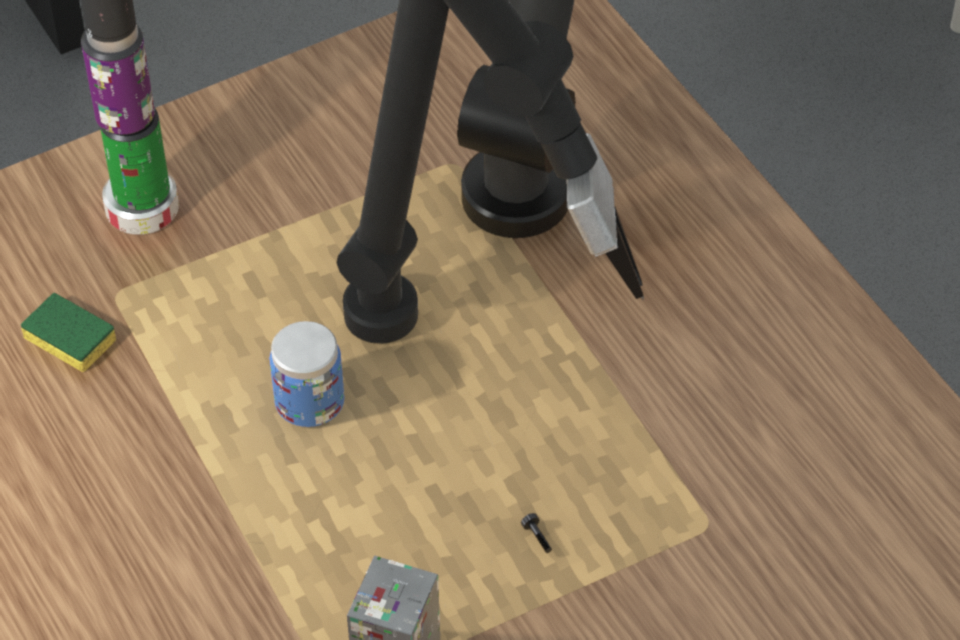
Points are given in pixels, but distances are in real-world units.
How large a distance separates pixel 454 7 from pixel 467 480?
1.817 ft

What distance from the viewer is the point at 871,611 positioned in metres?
2.408

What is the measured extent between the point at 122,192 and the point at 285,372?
1.128ft

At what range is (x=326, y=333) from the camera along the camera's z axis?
2.513 m

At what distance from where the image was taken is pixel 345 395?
258.4cm

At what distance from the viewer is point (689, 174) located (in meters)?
2.787

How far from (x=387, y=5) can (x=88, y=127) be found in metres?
0.538

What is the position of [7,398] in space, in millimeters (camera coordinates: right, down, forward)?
(-514, 85, 2585)

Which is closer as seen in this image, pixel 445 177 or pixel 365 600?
pixel 365 600

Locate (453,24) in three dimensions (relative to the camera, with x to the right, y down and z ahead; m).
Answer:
(-0.033, -0.367, 2.948)

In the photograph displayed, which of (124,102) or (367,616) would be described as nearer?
(367,616)

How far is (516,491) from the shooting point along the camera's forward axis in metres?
2.503

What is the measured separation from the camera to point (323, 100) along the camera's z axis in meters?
2.867

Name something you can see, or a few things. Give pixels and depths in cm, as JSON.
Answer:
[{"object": "bolt", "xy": [532, 525], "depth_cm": 246.0}, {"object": "can", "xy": [137, 166], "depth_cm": 264.8}]

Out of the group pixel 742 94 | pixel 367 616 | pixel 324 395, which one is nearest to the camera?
pixel 367 616

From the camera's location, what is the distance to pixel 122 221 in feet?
8.907

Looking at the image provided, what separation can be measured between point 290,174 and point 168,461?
428 mm

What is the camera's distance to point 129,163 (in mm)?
2643
